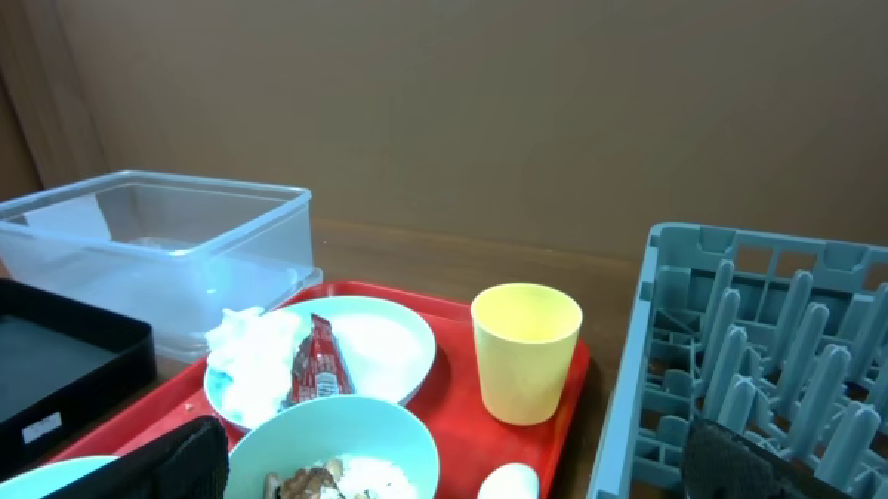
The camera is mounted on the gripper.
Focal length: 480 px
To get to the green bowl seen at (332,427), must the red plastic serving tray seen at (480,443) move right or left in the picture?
left

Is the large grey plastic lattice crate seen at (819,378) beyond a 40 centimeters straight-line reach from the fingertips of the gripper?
nope

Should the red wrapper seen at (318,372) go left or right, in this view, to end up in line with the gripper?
right

